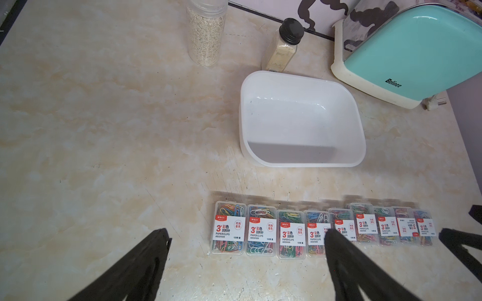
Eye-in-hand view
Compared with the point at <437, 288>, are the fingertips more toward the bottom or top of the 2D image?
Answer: The fingertips are closer to the top edge than the point at <437, 288>.
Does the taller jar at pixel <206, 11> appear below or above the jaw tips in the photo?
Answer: In the photo, the taller jar at pixel <206, 11> is above the jaw tips.
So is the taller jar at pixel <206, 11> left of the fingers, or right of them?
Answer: From what I can see, left.
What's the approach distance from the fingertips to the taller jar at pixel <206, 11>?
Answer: I'd say 9.4 inches.
